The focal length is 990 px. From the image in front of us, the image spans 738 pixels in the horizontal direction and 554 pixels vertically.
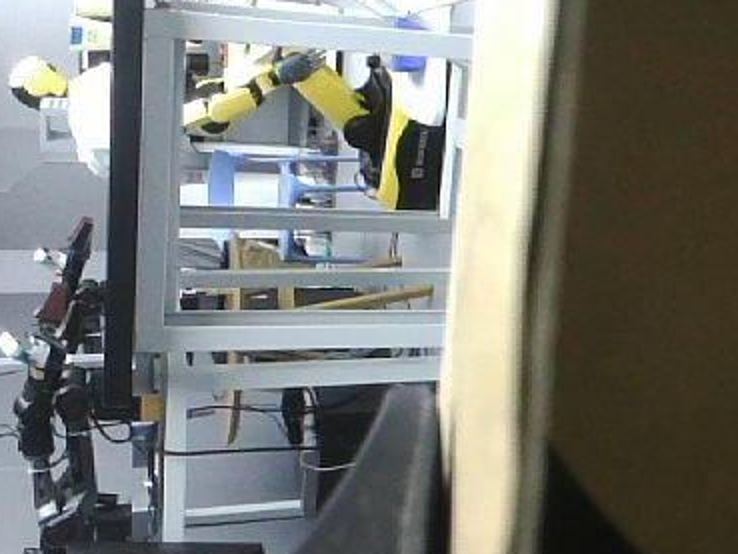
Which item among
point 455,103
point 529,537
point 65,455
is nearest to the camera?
point 529,537

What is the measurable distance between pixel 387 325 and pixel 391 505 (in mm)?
1871

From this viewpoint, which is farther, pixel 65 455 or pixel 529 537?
pixel 65 455

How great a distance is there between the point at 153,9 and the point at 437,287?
5.591ft

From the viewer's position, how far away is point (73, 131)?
7.720ft

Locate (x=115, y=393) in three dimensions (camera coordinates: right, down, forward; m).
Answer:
(-0.432, 0.196, 1.764)

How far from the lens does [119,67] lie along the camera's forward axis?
1564mm

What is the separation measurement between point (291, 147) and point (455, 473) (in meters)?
5.176

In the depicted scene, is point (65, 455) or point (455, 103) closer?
point (65, 455)

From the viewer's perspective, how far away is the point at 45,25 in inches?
205.41

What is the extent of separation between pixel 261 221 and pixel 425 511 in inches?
105.34

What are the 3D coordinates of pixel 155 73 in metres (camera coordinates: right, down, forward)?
(-0.350, -0.336, 1.636)

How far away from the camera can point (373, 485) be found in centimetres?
9.4

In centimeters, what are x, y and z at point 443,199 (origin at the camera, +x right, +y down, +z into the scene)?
(22.8, -24.1, 303.9)

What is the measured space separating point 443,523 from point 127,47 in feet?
5.116

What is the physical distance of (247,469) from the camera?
8.705 ft

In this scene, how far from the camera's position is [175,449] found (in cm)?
195.8

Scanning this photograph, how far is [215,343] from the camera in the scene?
1.861 metres

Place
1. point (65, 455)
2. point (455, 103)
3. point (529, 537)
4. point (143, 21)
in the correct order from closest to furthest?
point (529, 537)
point (143, 21)
point (65, 455)
point (455, 103)

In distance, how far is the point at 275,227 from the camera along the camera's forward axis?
276.6cm

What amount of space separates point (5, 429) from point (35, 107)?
1438 millimetres

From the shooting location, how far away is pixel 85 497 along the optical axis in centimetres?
202.3
